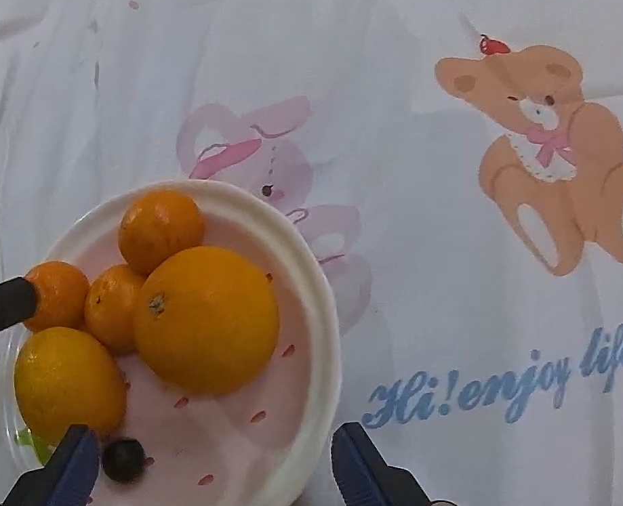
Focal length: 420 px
A straight line from the spot at 228,168 to the dark berry at 124,459 would be 164 millimetres long.
From the spot at 540,148 to the spot at 544,190 it is 24 millimetres.
Of the spot at 540,148 and the spot at 228,168, the one sitting further away is the spot at 228,168.
The spot at 222,11 and the spot at 511,366 are 301 millimetres apart.
The photo places the spot at 222,11 at a depth of 283 millimetres.
